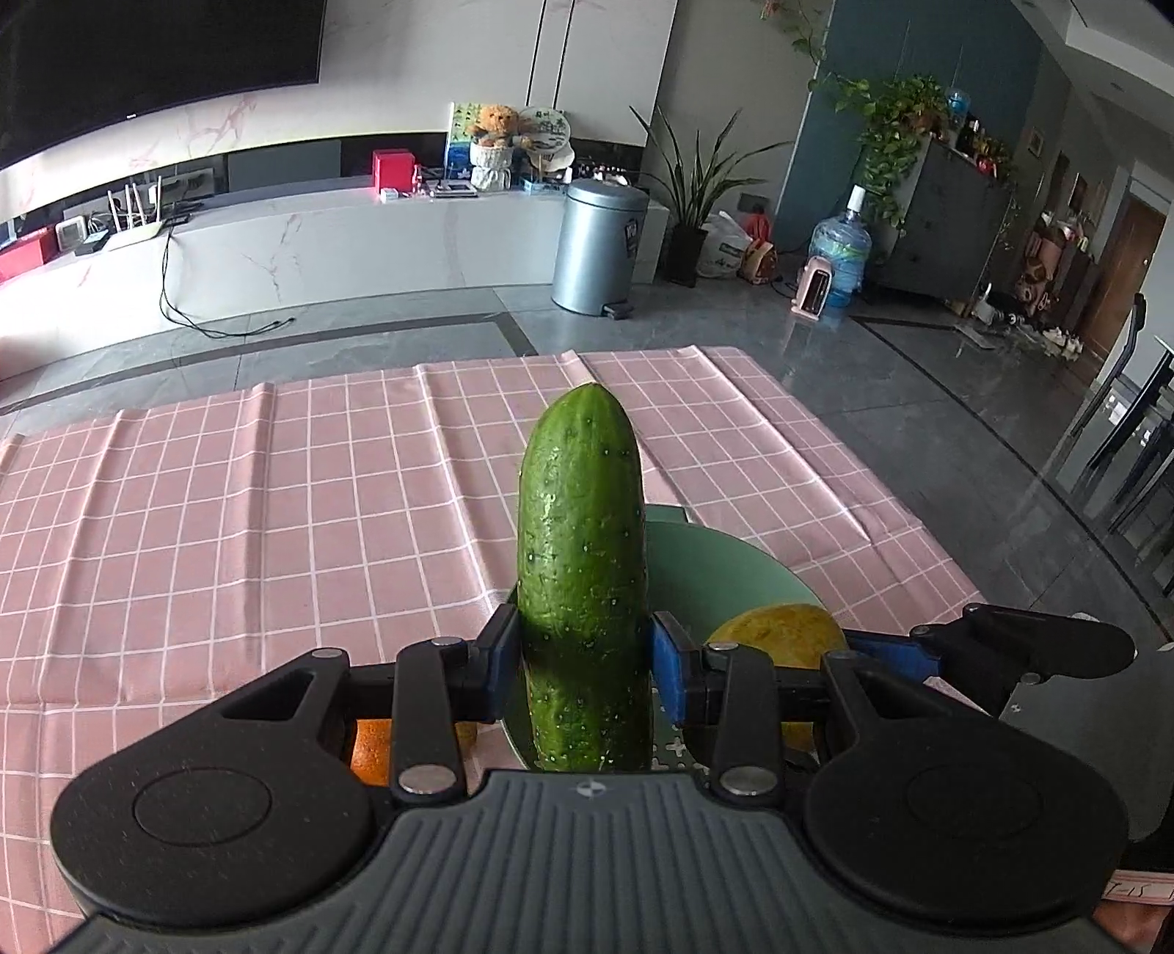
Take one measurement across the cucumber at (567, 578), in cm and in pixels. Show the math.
True size ≈ 3.2 cm
Endpoints: (518, 581), (646, 575)
Size in pixels = √((646 - 518)² + (581 - 575)²) = 128 px
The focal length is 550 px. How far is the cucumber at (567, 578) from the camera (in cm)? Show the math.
Distance from the camera = focal length × true size / size in pixels = 550 × 3.2 / 128 = 13.8 cm
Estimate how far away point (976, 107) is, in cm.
194.1
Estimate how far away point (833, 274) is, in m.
1.906
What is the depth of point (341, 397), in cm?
48.5
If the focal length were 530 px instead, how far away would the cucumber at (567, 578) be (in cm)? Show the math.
Distance from the camera = focal length × true size / size in pixels = 530 × 3.2 / 128 = 13.2 cm
